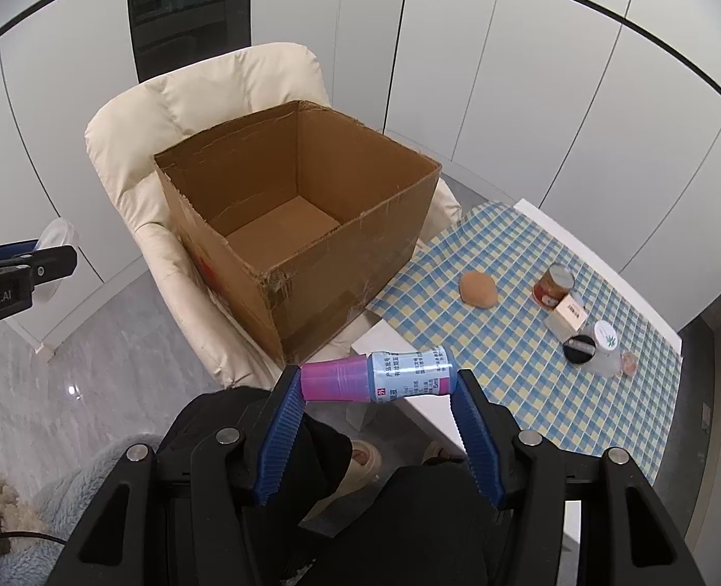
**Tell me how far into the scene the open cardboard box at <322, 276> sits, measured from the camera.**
I'd estimate 323 millimetres.

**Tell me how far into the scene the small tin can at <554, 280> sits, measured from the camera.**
I'd estimate 441 millimetres.

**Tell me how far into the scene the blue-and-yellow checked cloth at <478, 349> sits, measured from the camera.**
I'd estimate 429 millimetres.

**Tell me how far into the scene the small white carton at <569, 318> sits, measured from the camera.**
I'd estimate 418 millimetres.

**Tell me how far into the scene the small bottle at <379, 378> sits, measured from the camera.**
I'd estimate 109 millimetres.

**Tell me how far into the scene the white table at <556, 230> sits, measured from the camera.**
I'd estimate 605 millimetres.

